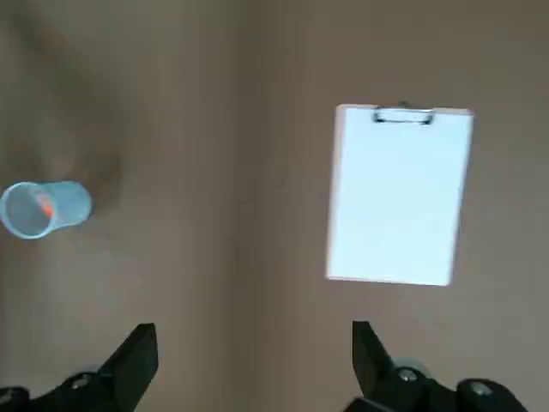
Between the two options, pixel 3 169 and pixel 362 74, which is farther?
pixel 3 169

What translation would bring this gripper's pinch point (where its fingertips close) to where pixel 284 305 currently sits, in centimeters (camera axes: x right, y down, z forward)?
(2.5, 12.7, 46.1)

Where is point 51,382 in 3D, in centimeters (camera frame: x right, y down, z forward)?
(-45.0, 35.2, 66.3)

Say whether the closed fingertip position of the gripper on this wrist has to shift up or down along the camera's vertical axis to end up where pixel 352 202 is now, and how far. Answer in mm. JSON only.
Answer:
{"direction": "up", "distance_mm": 64}

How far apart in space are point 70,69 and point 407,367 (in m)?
0.69

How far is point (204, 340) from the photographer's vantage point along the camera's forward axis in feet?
2.08

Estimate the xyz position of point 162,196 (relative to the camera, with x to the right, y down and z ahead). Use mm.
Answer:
(-205, -21, 603)

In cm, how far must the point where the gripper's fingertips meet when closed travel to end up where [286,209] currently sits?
44.2

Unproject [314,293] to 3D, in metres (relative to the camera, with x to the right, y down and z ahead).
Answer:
(0.071, 0.159, 0.611)

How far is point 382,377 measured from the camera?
103 millimetres

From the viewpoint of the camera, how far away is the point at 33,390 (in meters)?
0.67

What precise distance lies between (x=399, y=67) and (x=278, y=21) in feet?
0.71

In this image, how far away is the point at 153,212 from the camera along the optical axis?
0.61 meters

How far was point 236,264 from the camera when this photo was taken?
61.2 cm

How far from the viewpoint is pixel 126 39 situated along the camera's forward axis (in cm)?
56.9

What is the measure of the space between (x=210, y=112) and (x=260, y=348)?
44.4 cm

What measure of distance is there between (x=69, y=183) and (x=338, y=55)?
1.709 ft

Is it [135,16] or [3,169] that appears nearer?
[135,16]

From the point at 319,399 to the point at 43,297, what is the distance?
1.876 feet

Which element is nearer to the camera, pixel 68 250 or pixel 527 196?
pixel 527 196

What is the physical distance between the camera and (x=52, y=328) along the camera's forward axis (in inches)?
25.54

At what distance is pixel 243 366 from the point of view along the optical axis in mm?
635

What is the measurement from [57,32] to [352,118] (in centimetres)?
53.4

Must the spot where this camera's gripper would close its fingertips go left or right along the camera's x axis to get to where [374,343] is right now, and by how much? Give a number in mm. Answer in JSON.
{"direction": "right", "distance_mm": 43}

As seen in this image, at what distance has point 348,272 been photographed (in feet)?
1.97
